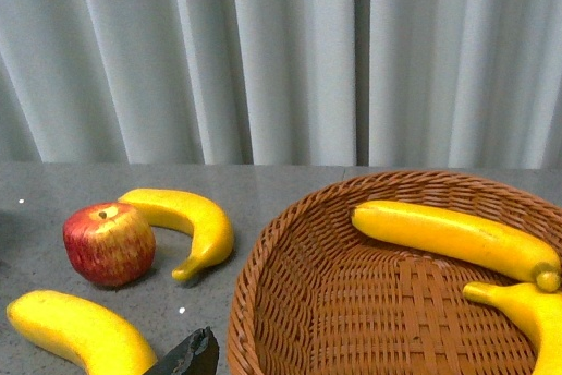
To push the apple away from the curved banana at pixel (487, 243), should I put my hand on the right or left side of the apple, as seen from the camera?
right
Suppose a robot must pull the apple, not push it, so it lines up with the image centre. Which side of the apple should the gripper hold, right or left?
right
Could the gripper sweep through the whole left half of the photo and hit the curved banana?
no
